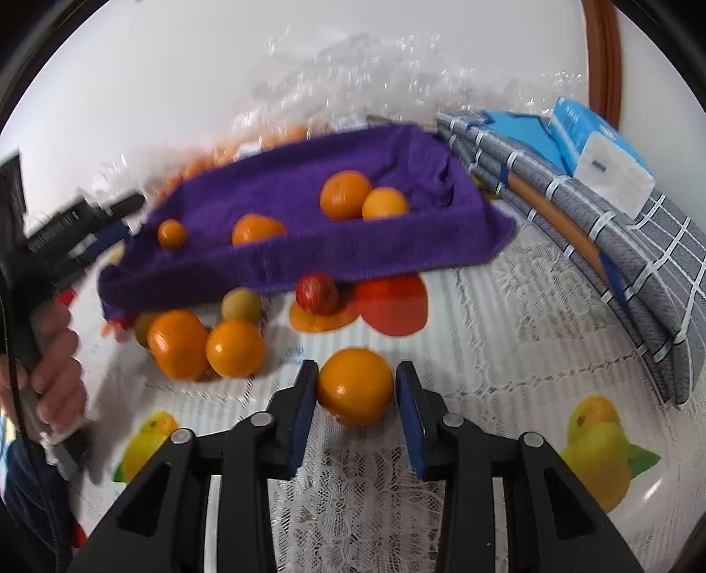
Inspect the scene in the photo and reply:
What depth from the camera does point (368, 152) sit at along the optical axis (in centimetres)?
27.6

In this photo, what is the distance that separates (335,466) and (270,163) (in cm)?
32.5

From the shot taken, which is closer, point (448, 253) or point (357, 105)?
point (448, 253)

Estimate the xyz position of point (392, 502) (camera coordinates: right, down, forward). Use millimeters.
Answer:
(14, 84, 89)

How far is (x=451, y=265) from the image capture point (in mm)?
162

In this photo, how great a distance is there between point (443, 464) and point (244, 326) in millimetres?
113

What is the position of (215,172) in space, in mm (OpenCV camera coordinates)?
(-189, -170, 296)

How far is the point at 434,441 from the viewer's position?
71 mm

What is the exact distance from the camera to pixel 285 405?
8.5 centimetres

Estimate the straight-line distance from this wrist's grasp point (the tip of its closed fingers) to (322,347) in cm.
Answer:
2.9

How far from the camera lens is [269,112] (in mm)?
350

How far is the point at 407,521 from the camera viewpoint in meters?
0.08

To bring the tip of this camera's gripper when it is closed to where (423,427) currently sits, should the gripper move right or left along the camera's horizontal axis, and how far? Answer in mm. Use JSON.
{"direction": "right", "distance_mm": 19}

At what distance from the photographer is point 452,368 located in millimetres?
125

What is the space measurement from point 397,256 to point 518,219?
0.377 ft

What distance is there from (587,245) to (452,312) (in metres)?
0.10

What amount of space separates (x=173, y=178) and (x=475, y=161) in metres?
0.43

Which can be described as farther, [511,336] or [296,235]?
[296,235]

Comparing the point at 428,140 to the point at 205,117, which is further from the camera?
the point at 205,117

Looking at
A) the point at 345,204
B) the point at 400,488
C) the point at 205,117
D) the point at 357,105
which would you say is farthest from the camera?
the point at 205,117

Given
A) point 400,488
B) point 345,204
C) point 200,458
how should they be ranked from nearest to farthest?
point 200,458 < point 400,488 < point 345,204

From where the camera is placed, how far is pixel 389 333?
144mm

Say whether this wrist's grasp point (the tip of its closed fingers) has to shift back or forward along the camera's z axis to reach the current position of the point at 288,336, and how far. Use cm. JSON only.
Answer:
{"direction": "forward", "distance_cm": 2.5}

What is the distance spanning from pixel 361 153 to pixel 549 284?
0.785 ft

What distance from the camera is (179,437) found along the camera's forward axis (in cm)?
6.2

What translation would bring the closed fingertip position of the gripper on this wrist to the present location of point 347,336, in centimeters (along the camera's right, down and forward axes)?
(-0.7, -1.7, 1.9)

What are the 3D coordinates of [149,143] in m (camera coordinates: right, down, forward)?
(-0.451, -0.339, 0.384)
